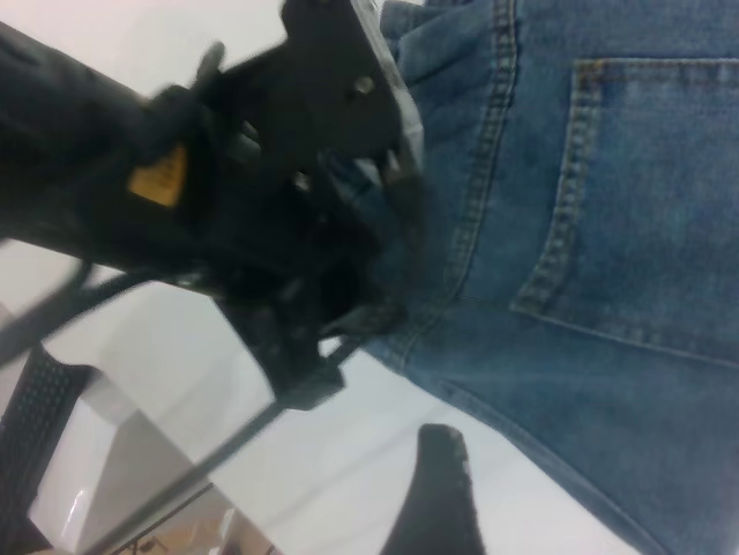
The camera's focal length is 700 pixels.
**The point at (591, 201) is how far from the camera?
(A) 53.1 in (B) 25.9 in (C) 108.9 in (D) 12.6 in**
(D) 12.6 in

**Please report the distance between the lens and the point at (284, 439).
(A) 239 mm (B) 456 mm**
(B) 456 mm

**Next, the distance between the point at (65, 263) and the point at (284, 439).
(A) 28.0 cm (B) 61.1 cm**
(A) 28.0 cm

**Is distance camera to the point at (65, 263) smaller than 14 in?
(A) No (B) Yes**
(A) No

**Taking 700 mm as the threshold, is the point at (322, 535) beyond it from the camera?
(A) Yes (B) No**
(B) No

